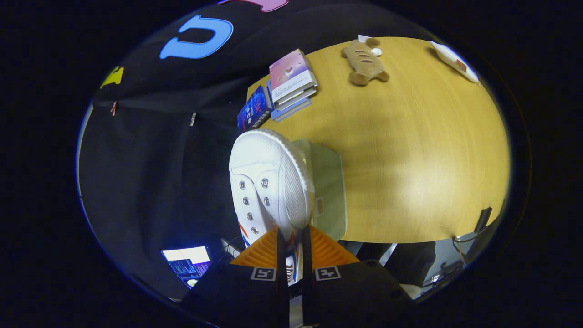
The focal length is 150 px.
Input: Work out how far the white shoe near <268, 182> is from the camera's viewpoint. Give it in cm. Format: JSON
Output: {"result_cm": 12.1}
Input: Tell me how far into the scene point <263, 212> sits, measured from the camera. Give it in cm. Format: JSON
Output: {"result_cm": 12.8}
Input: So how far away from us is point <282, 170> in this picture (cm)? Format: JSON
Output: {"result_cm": 11.5}
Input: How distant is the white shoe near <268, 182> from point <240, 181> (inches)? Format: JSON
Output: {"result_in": 1.3}
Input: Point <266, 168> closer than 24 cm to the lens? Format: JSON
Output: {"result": true}
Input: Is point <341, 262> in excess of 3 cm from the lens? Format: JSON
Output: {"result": true}
